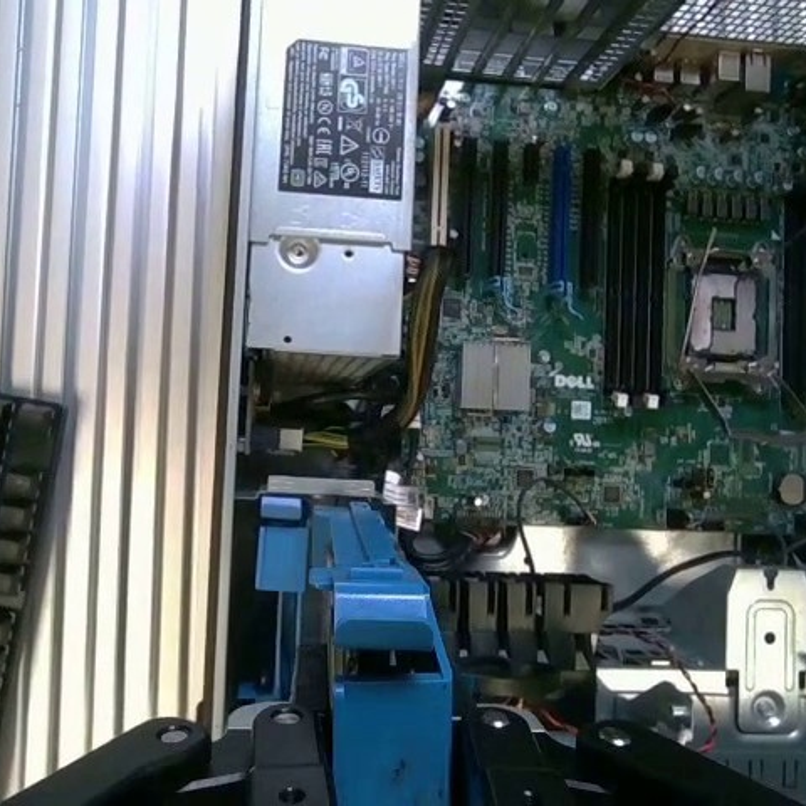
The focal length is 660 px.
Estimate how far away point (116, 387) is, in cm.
42.3
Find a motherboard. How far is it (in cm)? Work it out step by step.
Position in the image: (645, 340)
Opposite edges: (634, 527), (637, 83)
Size in the image = sqrt((637 - 634)^2 + (527 - 83)^2) = 444 px
True size: about 28.9 cm
Depth = focal length * true size / size in the image = 660 * 28.9 / 444 = 43.0 cm
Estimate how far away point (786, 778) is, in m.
0.339
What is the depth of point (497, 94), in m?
0.425
